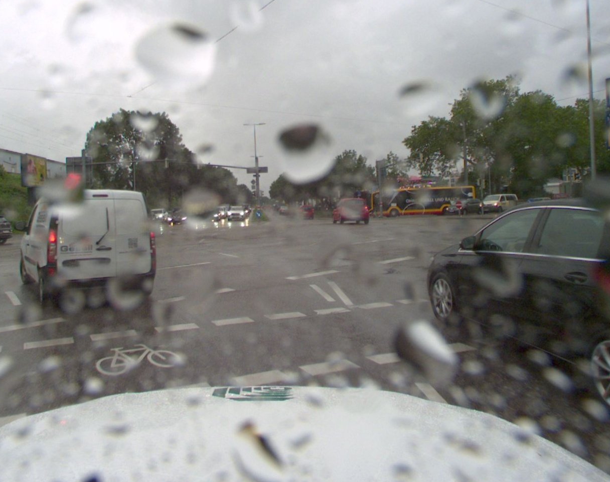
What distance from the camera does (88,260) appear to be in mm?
6690

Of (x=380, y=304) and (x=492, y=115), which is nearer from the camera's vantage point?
(x=380, y=304)

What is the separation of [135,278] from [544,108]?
65208 mm

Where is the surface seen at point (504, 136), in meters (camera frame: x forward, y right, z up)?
(61.69, 23.77, 12.70)

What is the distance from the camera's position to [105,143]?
53877 mm

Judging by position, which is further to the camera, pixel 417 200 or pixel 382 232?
pixel 417 200

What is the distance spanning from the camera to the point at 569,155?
7657 centimetres

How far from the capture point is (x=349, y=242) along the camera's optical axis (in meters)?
16.8

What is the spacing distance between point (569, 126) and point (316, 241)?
63159mm

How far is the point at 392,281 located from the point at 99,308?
5270 mm

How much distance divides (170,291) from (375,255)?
672 cm

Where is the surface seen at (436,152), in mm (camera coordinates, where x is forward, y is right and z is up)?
(63796, 16224, 11237)

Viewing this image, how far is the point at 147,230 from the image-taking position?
7.21m

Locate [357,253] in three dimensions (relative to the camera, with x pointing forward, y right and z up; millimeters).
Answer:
(13959, 1387, -316)

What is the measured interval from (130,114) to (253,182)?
17.6 meters

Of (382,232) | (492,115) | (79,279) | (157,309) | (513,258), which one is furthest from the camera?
(492,115)

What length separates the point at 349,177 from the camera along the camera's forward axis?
7462 cm

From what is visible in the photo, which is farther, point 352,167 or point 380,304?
point 352,167

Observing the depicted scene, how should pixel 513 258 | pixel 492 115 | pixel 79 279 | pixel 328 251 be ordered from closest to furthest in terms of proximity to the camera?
pixel 513 258
pixel 79 279
pixel 328 251
pixel 492 115

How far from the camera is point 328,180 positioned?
6911cm

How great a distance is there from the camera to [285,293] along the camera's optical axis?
26.8 ft

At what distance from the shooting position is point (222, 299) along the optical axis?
25.2 feet

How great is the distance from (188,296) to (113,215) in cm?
183
